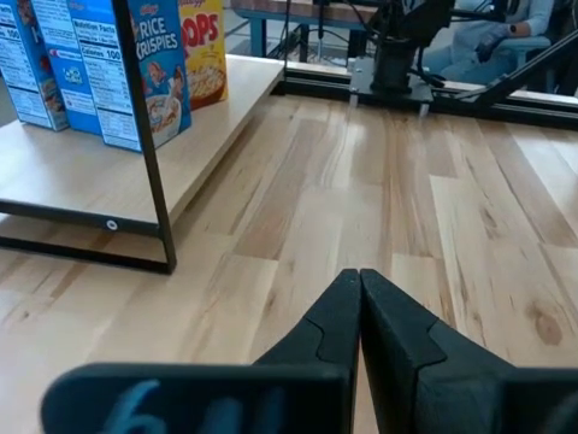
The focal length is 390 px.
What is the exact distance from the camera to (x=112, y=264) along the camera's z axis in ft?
0.972

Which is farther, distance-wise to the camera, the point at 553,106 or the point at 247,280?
the point at 553,106

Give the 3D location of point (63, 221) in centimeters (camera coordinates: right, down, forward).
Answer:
(-15.2, 0.3, 27.9)

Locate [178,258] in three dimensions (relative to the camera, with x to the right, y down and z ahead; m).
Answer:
(-0.082, 0.031, 0.303)

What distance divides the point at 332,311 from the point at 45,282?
0.885ft

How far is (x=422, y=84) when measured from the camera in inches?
22.99

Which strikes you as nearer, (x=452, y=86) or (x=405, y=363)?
(x=405, y=363)

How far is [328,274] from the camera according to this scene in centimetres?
29.2

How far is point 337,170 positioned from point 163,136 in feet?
0.582

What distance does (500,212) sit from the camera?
0.366 m

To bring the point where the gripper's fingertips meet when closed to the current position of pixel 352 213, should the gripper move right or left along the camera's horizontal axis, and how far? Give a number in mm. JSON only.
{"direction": "right", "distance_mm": 38}

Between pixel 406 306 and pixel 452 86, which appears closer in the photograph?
pixel 406 306

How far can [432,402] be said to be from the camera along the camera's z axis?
2.05 inches

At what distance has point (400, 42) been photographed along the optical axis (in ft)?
1.746

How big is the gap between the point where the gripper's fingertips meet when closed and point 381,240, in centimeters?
22.6

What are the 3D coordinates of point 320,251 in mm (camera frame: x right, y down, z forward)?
(26, 28, 314)

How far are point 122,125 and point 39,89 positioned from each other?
0.079 meters

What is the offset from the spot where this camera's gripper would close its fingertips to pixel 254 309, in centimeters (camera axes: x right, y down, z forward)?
(-4.3, 4.2, 15.6)

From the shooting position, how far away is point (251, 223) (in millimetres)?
341

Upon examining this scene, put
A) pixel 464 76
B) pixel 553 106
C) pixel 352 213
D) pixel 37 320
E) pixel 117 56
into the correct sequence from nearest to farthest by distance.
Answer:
pixel 37 320 → pixel 117 56 → pixel 352 213 → pixel 553 106 → pixel 464 76

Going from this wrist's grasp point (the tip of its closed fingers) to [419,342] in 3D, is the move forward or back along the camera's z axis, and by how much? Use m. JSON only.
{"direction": "back", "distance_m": 0.045}

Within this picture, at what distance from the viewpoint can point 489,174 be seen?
43.1 centimetres

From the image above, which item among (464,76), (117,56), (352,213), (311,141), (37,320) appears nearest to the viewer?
(37,320)

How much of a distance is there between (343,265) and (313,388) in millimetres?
269

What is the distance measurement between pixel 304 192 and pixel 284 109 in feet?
0.713

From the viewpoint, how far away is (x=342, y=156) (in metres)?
0.450

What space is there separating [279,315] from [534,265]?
8.47 inches
